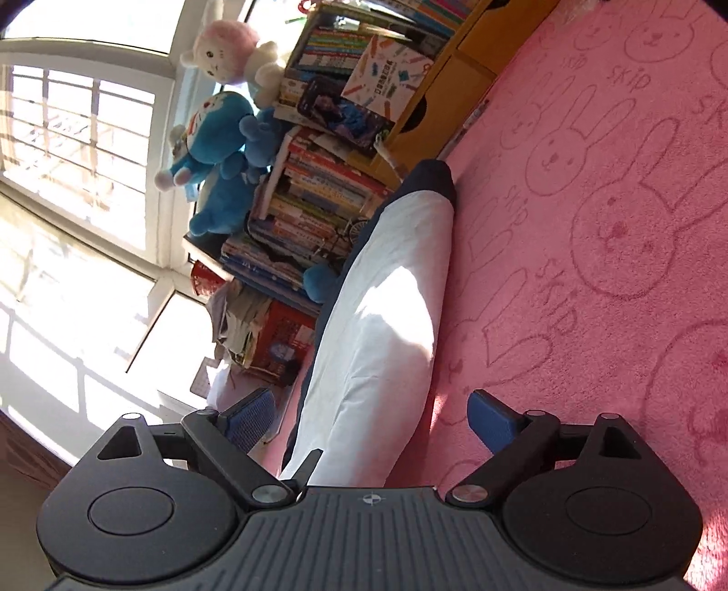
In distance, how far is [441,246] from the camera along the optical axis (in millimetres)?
290

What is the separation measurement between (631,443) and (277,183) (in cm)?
65.6

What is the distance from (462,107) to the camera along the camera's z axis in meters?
0.419

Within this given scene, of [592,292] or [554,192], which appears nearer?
[592,292]

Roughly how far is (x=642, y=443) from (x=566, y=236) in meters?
0.139

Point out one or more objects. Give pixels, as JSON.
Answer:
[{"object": "white fabric", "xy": [382, 328]}]

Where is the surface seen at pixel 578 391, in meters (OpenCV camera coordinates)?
(0.090, 0.034, 0.126)

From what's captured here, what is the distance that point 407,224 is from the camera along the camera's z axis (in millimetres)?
300

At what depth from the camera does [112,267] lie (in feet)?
3.269

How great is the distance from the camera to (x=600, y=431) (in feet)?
0.239

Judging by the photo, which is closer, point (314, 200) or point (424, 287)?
point (424, 287)

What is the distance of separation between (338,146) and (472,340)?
1.519ft

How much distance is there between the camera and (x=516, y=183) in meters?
0.248

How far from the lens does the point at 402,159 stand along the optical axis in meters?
0.500

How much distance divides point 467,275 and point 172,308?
43.57 inches

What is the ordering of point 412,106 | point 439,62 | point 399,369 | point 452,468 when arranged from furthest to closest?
point 412,106 → point 439,62 → point 399,369 → point 452,468

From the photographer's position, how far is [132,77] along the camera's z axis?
539mm

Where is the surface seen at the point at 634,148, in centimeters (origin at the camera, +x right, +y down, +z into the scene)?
(14.7, -9.2, 13.0)
